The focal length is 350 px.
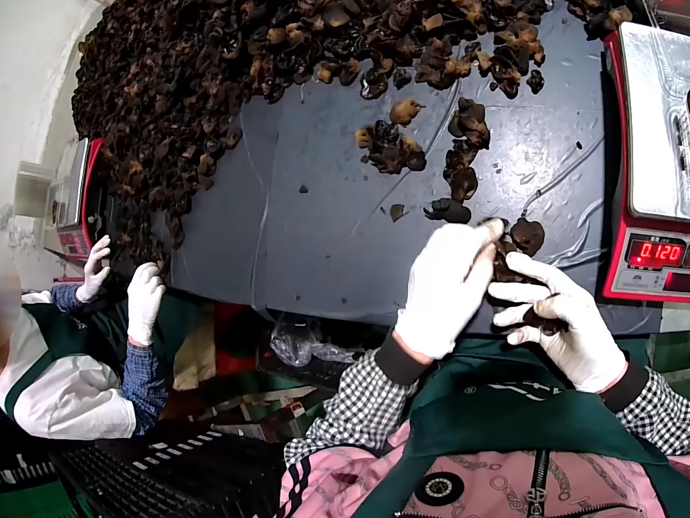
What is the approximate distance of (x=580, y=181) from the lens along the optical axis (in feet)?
1.120

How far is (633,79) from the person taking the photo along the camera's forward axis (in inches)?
8.87

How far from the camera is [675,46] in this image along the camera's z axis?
190 mm

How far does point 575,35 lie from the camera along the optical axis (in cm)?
33.1

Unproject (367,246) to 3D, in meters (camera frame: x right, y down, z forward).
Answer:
(0.029, -0.016, 0.462)

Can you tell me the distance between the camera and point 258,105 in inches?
21.79

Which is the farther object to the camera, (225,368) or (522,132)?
(225,368)

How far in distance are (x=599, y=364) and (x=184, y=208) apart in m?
0.671

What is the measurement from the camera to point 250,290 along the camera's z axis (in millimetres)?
547

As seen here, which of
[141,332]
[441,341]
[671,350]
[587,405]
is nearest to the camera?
[587,405]

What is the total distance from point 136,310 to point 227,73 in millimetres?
472

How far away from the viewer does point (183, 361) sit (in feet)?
3.006

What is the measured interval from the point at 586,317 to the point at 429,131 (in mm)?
295

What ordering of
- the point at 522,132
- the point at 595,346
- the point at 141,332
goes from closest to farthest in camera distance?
the point at 595,346 < the point at 522,132 < the point at 141,332

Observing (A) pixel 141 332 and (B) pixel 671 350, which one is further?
(B) pixel 671 350

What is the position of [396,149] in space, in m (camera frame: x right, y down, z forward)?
(0.063, -0.138, 0.427)

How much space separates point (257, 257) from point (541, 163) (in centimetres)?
42.3

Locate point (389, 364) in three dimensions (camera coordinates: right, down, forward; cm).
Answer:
(4.3, 10.9, 35.0)

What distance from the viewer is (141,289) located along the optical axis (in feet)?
1.976

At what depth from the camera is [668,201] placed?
21.7 cm

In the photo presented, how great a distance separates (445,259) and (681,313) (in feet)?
1.058

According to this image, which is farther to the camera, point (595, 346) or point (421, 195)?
point (421, 195)

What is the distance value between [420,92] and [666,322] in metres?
0.447
